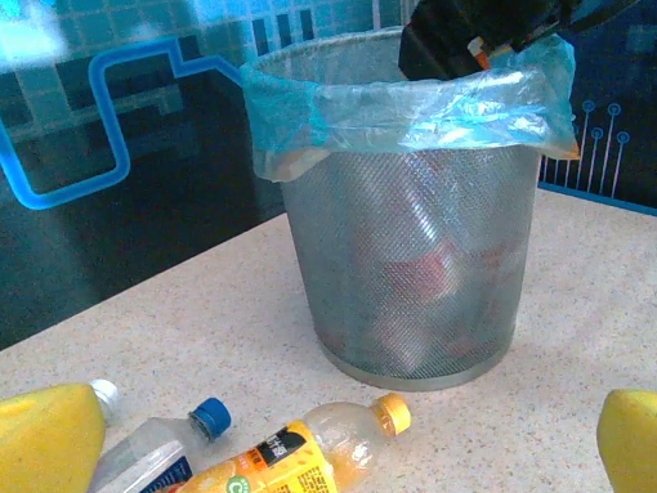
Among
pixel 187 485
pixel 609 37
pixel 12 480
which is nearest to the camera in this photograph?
pixel 12 480

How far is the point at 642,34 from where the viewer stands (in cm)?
63.6

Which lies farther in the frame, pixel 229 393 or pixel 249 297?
pixel 249 297

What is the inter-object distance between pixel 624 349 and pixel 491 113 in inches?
12.08

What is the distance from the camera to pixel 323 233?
391 millimetres

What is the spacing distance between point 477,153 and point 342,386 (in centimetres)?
26.1

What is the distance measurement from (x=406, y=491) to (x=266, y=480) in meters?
0.112

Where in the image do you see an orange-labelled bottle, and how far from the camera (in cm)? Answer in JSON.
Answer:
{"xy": [266, 478], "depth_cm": 34.1}

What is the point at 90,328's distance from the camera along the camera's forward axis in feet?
1.989

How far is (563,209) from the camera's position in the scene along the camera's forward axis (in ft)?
2.379

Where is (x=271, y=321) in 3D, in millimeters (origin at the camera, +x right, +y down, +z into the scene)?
(-65, 85, 580)

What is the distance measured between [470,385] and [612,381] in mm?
125

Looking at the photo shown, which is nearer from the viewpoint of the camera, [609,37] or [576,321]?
[576,321]

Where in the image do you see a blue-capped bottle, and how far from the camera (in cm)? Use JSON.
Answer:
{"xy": [157, 453], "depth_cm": 38.0}

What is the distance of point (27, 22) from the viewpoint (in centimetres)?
51.3

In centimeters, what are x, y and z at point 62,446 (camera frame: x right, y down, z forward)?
(-4.4, 3.3, 8.4)

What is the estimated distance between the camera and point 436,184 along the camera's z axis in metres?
0.340

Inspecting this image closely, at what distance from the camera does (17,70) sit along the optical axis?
51.9 centimetres

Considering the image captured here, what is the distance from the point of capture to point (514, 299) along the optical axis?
0.447m
